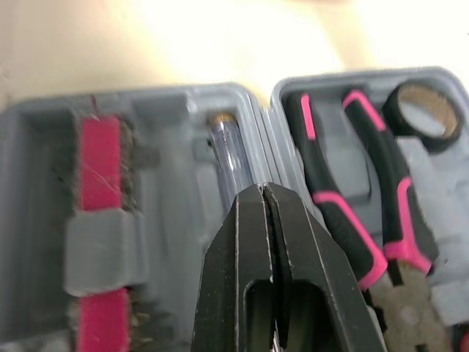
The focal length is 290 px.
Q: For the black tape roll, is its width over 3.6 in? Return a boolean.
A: False
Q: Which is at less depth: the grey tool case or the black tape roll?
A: The grey tool case.
